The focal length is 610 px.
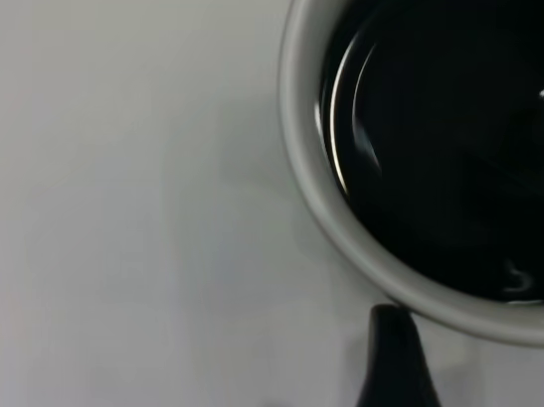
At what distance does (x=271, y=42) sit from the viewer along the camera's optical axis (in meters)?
0.200

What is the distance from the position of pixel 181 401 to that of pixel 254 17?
131 millimetres

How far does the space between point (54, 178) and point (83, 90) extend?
0.107 feet

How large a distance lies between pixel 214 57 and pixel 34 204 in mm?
84

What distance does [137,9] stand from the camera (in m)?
0.212

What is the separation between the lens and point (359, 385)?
19.2 centimetres

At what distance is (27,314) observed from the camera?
0.732ft

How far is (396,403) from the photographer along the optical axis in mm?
90

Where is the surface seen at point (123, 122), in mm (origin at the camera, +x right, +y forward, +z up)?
(-51, 214, 28)

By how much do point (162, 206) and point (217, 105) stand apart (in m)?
0.039

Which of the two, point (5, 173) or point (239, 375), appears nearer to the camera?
point (239, 375)

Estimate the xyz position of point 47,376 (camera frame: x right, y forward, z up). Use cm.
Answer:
(-8.0, 22.1, -6.2)

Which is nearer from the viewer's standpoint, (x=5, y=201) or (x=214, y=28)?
(x=214, y=28)

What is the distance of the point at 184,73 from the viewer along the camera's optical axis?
20.8 centimetres

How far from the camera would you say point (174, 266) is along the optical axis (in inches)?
8.20

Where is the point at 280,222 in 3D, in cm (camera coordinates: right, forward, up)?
(0.3, 19.9, -0.6)

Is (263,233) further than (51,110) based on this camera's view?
No

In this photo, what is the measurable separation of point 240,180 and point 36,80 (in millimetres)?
84

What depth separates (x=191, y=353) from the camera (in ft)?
0.677

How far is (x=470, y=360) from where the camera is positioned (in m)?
0.183

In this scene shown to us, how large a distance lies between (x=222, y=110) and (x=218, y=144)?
0.037 ft
